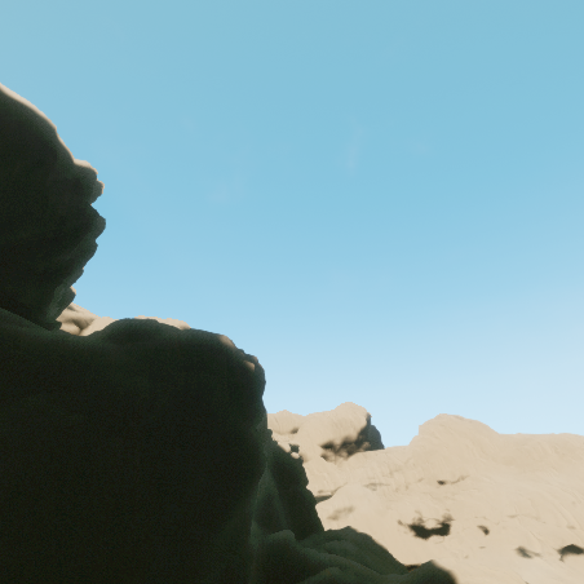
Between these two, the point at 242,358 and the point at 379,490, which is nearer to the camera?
the point at 242,358

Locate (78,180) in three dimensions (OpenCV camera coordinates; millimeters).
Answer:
(-19619, -10550, 39904)

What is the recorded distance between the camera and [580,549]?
4608 centimetres

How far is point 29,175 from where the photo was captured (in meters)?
31.8

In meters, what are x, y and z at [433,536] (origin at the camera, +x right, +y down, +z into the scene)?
(19.56, 33.08, 56.93)

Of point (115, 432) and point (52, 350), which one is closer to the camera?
point (115, 432)

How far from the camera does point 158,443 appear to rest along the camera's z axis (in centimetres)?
1807

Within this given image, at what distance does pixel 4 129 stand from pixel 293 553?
34.9m

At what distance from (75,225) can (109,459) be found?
2601 centimetres

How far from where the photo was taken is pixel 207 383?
69.0 feet

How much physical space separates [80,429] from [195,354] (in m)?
6.95

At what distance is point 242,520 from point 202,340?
9.36m

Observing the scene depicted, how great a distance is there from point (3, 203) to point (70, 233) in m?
5.31

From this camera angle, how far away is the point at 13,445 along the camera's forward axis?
51.9ft

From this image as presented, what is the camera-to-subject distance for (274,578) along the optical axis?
25426 millimetres

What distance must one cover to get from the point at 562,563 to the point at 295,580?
39.3 metres

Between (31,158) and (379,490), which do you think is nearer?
(31,158)

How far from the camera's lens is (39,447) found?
15571 mm

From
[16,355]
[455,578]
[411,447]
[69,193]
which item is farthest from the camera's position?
[411,447]

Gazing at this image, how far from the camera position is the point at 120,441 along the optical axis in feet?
55.2

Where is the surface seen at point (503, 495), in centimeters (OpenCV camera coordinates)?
(2849, 2705, 5471)

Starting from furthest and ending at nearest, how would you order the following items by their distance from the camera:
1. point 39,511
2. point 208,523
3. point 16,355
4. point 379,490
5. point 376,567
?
1. point 379,490
2. point 376,567
3. point 16,355
4. point 208,523
5. point 39,511

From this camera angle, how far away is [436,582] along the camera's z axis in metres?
23.8
